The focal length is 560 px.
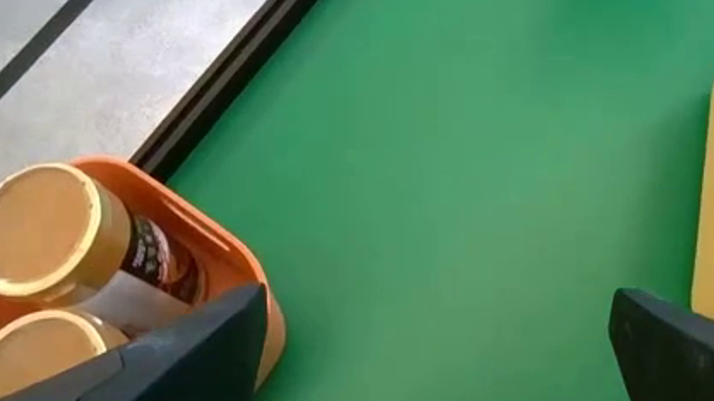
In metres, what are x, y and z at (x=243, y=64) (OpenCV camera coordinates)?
(-0.075, -0.091, 0.379)

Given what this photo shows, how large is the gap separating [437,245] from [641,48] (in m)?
0.186

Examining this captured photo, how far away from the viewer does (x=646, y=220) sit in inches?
12.04

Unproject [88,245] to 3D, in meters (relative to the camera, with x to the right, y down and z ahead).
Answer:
(-0.108, 0.019, 0.229)

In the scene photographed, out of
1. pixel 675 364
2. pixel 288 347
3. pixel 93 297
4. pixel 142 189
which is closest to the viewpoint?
pixel 675 364

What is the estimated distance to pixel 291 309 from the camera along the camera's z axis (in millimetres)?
322

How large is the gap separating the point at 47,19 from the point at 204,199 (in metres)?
1.517

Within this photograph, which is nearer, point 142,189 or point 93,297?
point 93,297

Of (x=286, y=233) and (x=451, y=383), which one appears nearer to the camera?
(x=451, y=383)

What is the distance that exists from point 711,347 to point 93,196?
0.228 metres

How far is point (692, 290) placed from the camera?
0.287 meters

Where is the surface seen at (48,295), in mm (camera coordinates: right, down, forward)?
(-125, 39, 230)

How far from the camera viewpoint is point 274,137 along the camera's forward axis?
0.368 metres

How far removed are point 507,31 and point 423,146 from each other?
0.102 m

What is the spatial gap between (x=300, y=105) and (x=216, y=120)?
58 millimetres

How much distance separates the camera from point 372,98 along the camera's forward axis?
1.204ft

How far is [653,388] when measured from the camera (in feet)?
0.312

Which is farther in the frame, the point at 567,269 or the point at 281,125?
the point at 281,125

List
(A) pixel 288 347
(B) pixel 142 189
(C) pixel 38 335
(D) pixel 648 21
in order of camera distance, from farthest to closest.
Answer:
1. (D) pixel 648 21
2. (A) pixel 288 347
3. (B) pixel 142 189
4. (C) pixel 38 335

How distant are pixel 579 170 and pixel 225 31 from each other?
1300 mm

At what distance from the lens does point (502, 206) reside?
1.061 feet

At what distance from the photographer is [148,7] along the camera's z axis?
1.538m

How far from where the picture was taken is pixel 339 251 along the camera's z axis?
13.01 inches
